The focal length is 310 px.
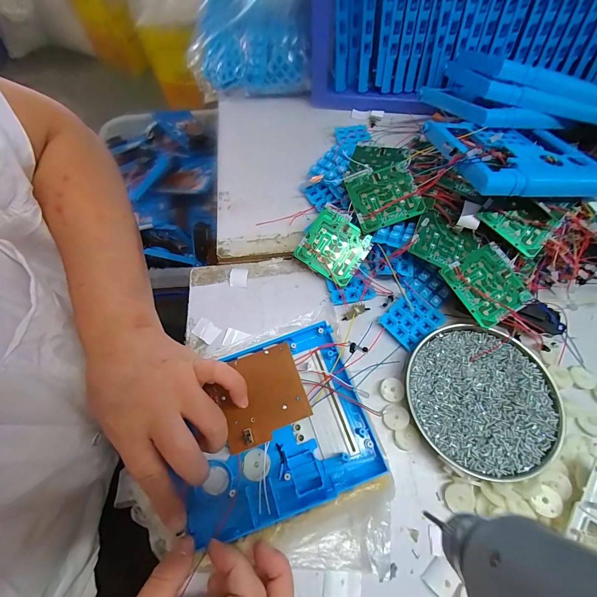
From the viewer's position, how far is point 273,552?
0.700 ft

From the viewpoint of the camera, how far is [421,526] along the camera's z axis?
0.258 meters

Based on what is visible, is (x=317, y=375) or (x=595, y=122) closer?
(x=317, y=375)

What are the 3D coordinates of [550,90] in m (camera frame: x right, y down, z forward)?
(0.295, -0.244, 0.359)

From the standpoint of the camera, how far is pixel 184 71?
1.437 meters

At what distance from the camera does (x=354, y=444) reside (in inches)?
9.96

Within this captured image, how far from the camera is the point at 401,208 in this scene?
1.120ft

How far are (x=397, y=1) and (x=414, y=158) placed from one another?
0.227 metres

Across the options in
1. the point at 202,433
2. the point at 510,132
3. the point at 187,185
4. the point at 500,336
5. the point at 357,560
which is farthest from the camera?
the point at 187,185

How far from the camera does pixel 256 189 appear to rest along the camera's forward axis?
0.609 metres

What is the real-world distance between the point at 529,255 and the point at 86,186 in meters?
0.439

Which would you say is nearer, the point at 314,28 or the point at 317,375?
the point at 317,375

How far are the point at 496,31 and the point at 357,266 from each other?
386mm

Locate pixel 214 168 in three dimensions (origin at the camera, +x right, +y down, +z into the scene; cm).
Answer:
(-22.3, -34.8, 81.6)

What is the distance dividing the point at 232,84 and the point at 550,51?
18.42 inches

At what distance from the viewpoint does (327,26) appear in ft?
1.406

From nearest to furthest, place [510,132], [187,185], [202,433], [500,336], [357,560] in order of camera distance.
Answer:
[202,433], [357,560], [500,336], [510,132], [187,185]

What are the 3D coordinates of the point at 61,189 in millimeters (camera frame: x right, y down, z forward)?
(-211, -97, 272)

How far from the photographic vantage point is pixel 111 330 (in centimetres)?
24.4

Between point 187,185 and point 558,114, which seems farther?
point 187,185

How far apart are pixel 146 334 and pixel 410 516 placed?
0.271 metres

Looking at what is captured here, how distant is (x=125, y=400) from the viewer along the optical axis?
21.3 centimetres

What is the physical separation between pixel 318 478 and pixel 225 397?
0.330 ft
